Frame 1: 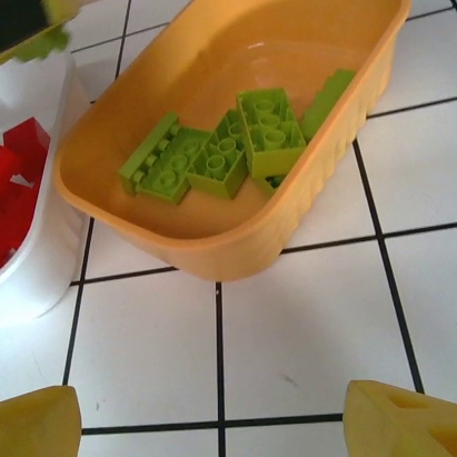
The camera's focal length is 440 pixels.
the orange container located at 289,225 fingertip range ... 0.17 meters.
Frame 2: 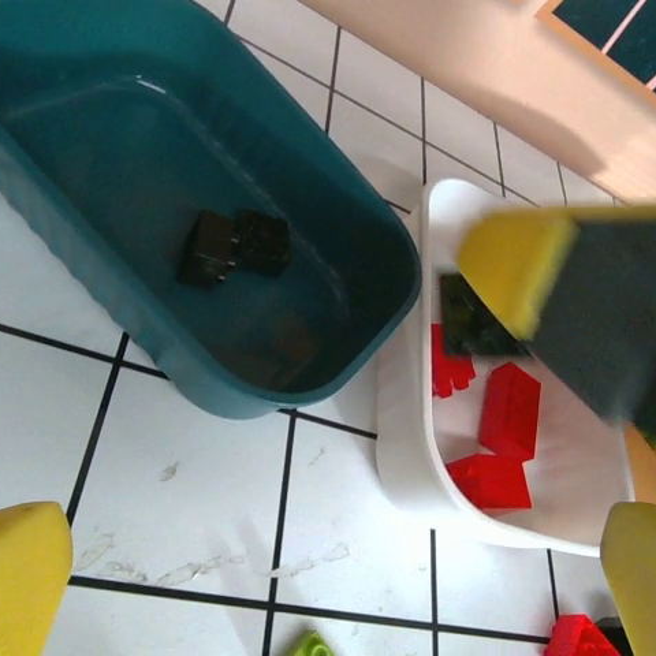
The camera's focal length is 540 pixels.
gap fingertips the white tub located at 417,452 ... 0.19 meters.
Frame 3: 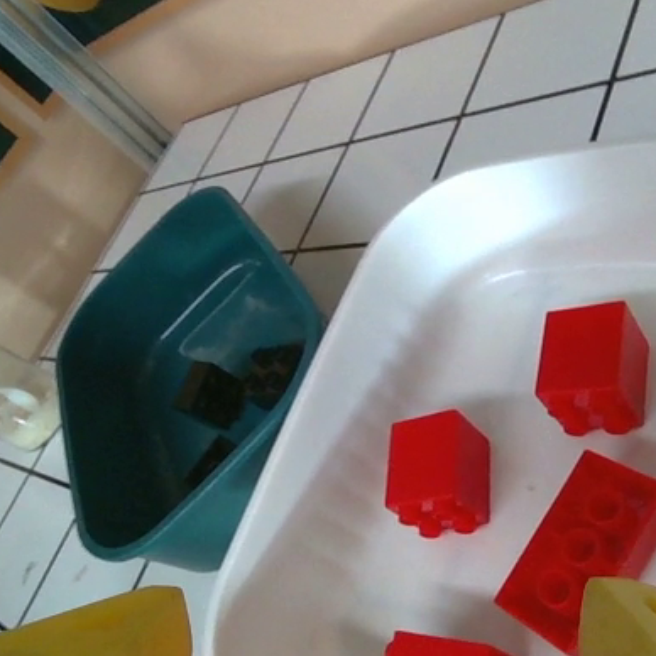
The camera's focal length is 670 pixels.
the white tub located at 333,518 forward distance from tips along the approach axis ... 0.16 meters.
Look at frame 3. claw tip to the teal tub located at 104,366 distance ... 0.42 meters.
